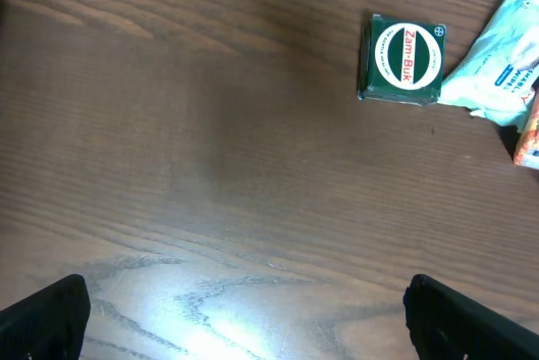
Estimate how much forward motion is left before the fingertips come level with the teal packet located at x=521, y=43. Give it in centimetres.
Looks like 21.4 centimetres.
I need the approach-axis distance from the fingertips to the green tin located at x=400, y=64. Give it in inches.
About 8.2 inches.
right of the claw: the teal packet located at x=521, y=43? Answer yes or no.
Yes
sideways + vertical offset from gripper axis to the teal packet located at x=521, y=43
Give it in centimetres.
You'd move 22.3 centimetres to the right and 5.3 centimetres up.
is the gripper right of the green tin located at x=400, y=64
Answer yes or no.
No
